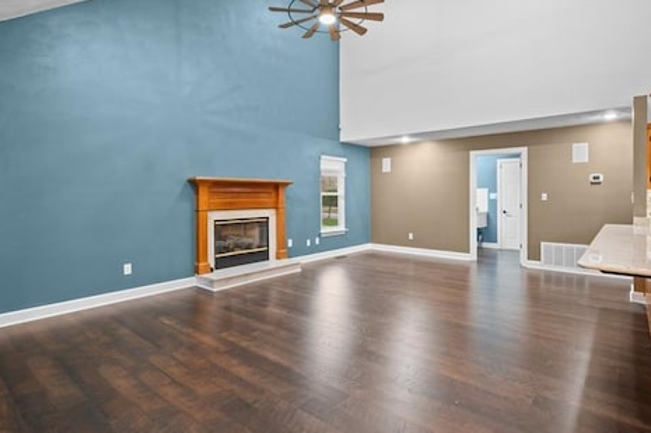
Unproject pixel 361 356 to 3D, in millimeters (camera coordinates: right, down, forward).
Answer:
(294, 1111, 2947)

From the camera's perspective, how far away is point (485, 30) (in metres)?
5.61

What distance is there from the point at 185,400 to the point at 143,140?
345cm

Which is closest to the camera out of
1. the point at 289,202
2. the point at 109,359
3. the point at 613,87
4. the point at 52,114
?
the point at 109,359

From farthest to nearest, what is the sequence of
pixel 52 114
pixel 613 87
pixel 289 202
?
pixel 289 202 > pixel 613 87 > pixel 52 114

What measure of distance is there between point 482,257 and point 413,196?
73.1 inches

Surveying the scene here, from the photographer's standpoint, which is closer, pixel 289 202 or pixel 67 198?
pixel 67 198

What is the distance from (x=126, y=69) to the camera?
173 inches

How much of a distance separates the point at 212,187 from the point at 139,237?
1.21m

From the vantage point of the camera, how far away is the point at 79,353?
3.06 metres

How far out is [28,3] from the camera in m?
3.19

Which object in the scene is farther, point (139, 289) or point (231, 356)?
point (139, 289)

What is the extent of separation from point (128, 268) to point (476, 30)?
6.35 metres

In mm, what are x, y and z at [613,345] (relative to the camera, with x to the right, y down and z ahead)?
(2444, 1076, 3084)

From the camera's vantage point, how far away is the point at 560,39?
496 centimetres

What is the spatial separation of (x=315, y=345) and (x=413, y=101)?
198 inches

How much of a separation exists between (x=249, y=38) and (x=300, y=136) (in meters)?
1.92

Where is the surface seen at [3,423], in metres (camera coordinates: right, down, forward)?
(-1.85, 1.18, 2.15)

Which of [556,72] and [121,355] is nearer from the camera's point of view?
[121,355]

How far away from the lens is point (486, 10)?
5581mm

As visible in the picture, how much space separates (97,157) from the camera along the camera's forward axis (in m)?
4.22

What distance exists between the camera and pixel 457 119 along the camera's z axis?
6.06m

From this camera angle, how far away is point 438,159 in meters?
7.43
